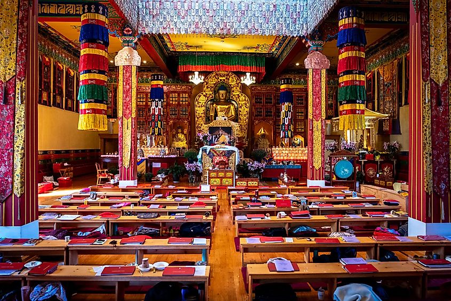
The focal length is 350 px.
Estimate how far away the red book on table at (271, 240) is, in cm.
366.4
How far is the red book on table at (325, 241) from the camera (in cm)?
365.6
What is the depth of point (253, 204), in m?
5.938
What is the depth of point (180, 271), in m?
2.818
